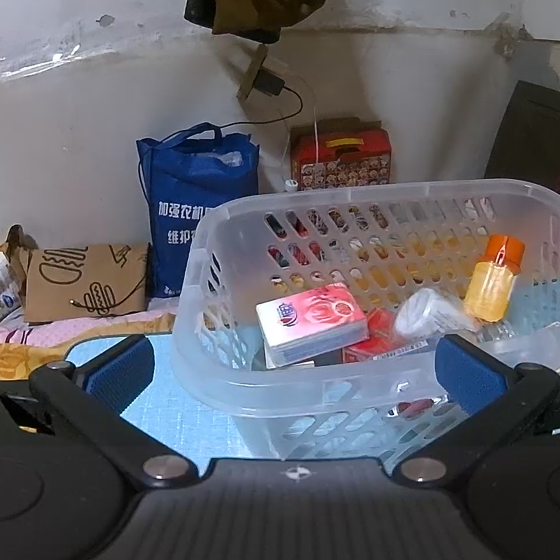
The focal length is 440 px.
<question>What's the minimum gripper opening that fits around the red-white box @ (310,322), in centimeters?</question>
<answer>7.5 centimeters.</answer>
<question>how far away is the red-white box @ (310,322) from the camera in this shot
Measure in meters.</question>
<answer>0.314 meters.</answer>
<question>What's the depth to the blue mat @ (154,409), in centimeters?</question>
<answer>32.0 centimeters.</answer>
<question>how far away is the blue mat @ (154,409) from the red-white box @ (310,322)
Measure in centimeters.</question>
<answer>14.6 centimeters.</answer>
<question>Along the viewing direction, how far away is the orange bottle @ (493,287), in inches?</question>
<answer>12.5 inches.</answer>
